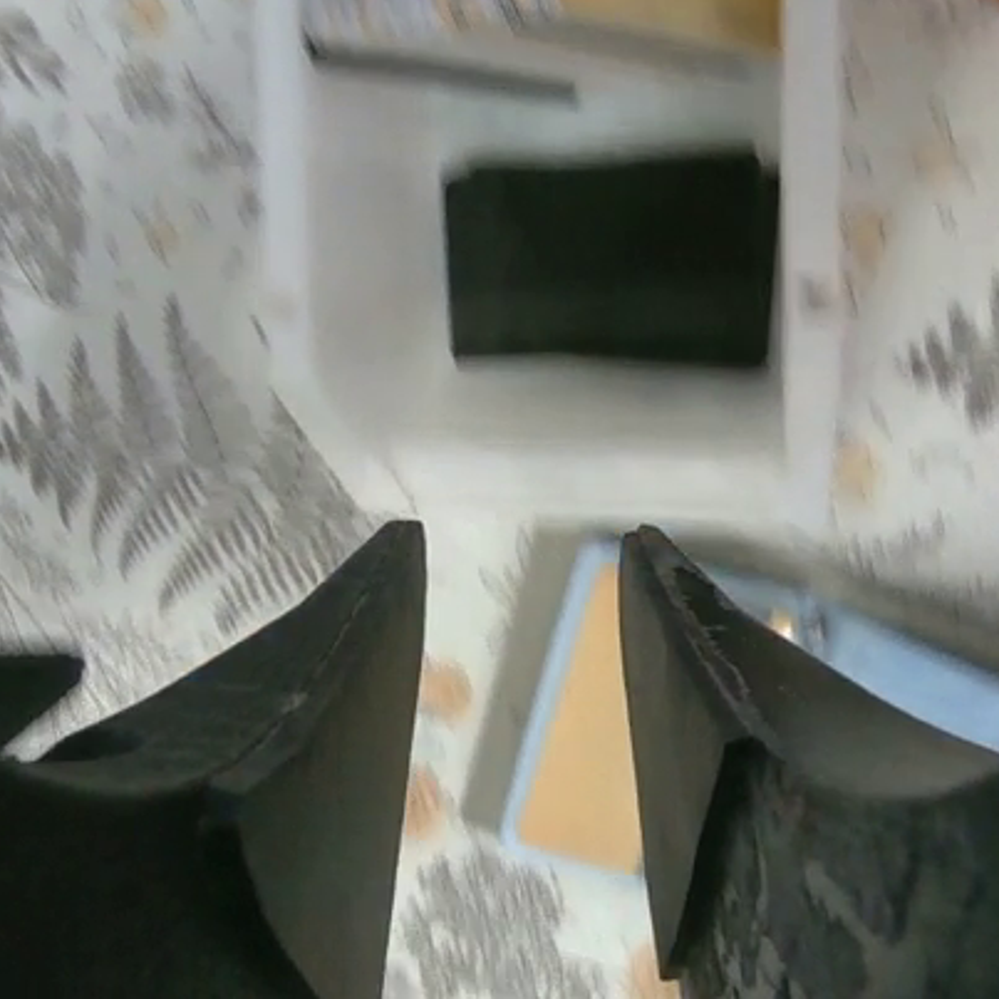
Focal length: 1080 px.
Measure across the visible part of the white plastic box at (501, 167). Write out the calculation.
Real size: about 11.8 cm
Opposite edges: (264, 167), (841, 167)
Size in the image = 841 - 264 = 577 px
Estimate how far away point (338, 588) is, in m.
0.116
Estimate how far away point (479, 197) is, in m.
0.292
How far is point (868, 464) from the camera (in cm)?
28.0
